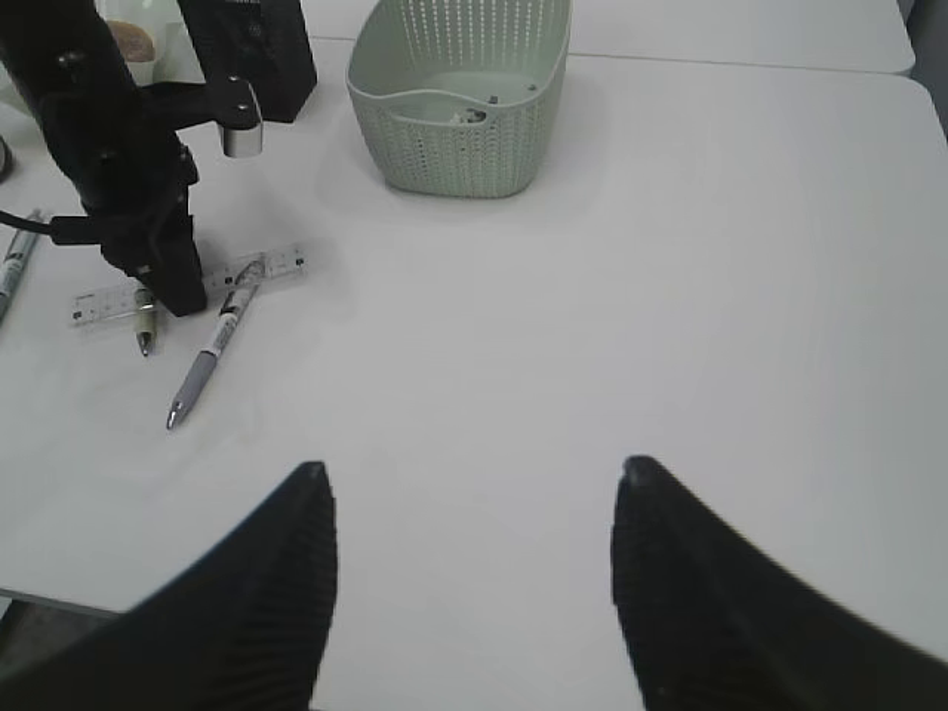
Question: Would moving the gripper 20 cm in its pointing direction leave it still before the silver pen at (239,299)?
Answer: Yes.

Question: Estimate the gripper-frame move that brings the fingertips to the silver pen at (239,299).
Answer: You'd move 0.152 m left, 0.117 m down and 0.370 m forward.

